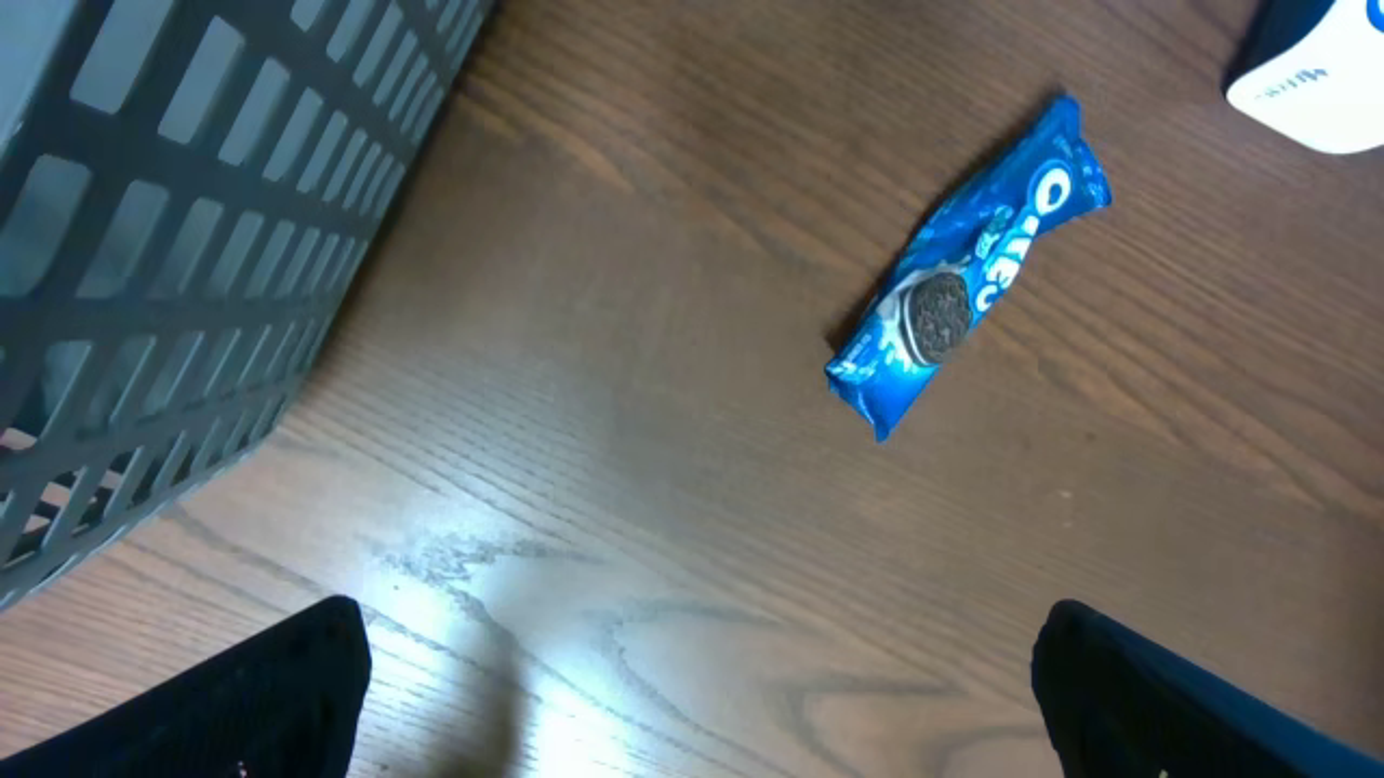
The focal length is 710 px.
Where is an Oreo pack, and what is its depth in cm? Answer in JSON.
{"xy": [1041, 186], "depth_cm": 33.7}
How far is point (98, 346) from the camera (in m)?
0.157
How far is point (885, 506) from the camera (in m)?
0.388
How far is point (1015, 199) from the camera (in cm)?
34.1
